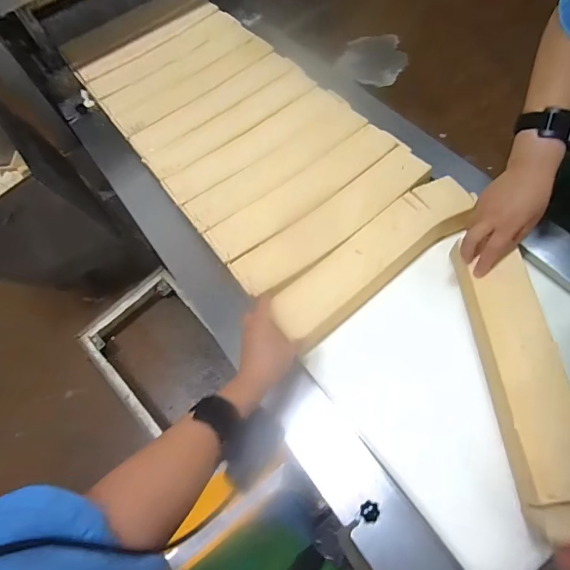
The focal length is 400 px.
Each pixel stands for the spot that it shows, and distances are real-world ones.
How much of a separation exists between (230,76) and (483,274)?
711mm

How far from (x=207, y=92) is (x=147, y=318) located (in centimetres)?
108.3

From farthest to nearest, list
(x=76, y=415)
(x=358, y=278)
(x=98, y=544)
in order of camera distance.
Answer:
(x=76, y=415), (x=358, y=278), (x=98, y=544)

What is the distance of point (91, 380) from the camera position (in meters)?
1.78

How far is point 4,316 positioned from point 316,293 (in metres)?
1.53

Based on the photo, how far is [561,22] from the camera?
1.607 feet

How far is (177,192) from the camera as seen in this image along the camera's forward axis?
2.415ft

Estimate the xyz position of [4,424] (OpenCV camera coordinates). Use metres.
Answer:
(-1.132, 0.559, 1.685)

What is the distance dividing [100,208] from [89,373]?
72.8 centimetres

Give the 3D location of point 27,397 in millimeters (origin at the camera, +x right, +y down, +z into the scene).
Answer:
(-1049, 457, 1693)

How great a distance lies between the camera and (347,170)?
687mm

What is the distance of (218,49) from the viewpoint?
37.80 inches

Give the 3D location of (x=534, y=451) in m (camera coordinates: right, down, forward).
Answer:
(0.285, 0.190, 0.462)

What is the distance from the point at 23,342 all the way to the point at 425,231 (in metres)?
1.69

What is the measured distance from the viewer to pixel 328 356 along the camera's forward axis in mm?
645

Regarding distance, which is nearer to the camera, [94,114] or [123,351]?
[94,114]

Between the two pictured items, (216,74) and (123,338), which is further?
(123,338)

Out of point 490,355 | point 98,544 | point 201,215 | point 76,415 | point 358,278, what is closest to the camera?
point 98,544

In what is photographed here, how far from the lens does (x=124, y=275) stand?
1733mm

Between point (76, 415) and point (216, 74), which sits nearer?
point (216, 74)

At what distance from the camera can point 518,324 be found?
1.723ft

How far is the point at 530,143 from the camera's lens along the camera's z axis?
516 mm

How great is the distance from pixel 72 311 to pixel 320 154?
1.43 metres
